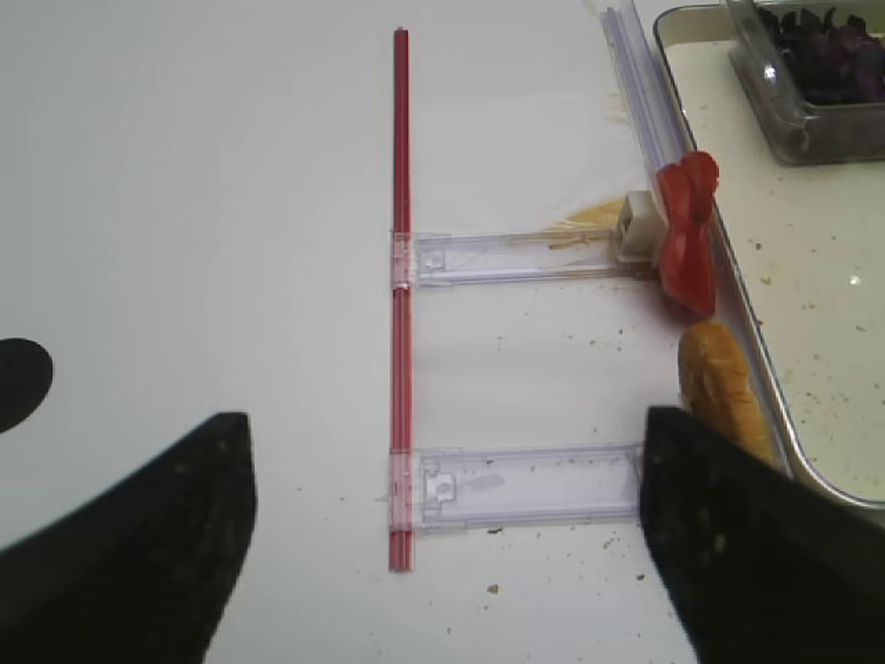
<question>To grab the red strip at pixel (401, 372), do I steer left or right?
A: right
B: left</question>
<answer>B</answer>
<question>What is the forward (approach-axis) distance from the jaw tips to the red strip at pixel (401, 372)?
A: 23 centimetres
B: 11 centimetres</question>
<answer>A</answer>
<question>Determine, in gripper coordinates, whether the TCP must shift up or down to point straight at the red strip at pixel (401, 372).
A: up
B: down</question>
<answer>B</answer>
